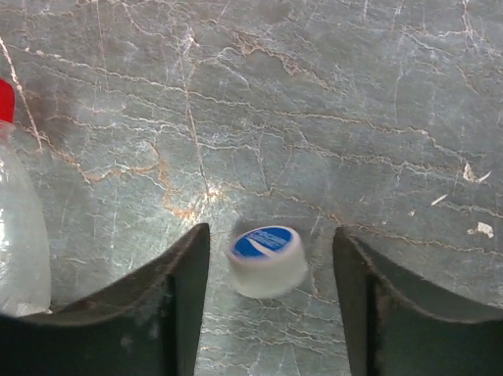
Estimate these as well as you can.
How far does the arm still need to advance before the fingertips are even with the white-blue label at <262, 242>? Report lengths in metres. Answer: About 0.006 metres
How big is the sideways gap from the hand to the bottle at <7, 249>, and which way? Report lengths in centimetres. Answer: 10.2 centimetres to the left
